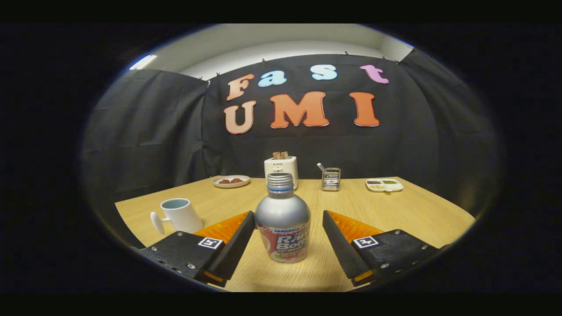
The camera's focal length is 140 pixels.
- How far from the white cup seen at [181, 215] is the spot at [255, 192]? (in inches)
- 14 inches
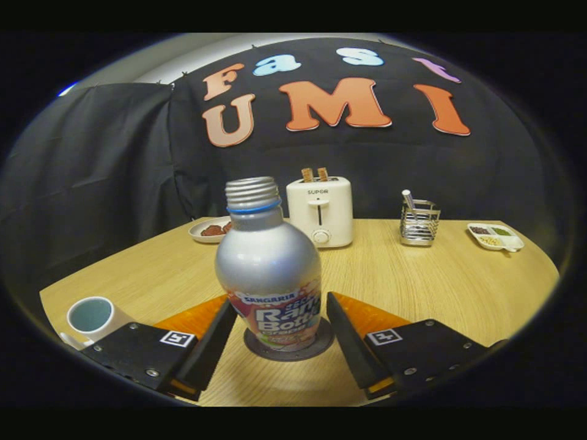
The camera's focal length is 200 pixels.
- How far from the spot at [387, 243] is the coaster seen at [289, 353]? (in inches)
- 12 inches
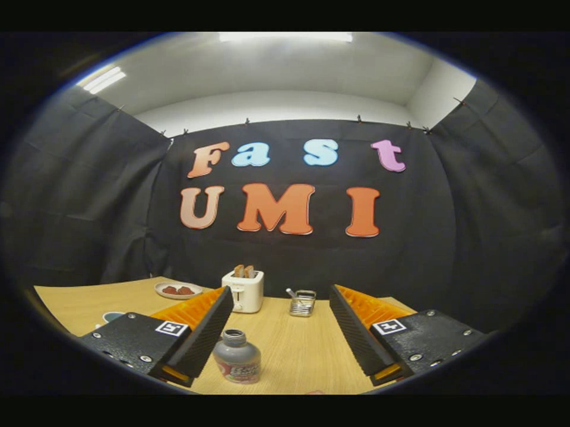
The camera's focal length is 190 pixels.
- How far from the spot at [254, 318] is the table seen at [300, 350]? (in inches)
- 9 inches
